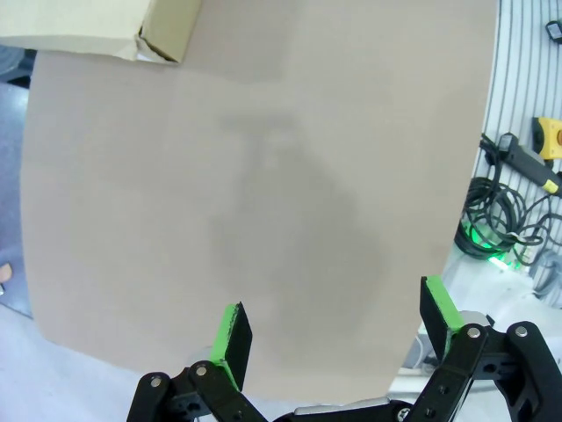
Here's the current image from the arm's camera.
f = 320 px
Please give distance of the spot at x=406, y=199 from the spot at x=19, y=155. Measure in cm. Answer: 172.3 centimetres
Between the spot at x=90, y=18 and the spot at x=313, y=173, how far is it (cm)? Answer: 27.9 centimetres
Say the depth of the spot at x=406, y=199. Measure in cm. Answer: 36.9 centimetres
